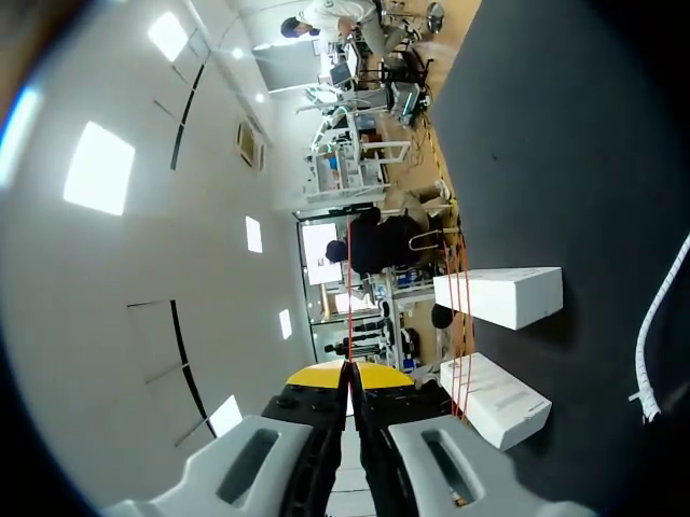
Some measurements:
- the spot at pixel (458, 331) z distance from camera: 7.1 feet.
- larger camera distance the spot at pixel (294, 329) or the spot at pixel (375, 254): The spot at pixel (294, 329).
- the spot at pixel (330, 196) depth from viewpoint: 15.8 feet.
- distance camera to the spot at pixel (411, 179): 10.0 feet.
- depth at the spot at pixel (192, 105): 5.5 feet.
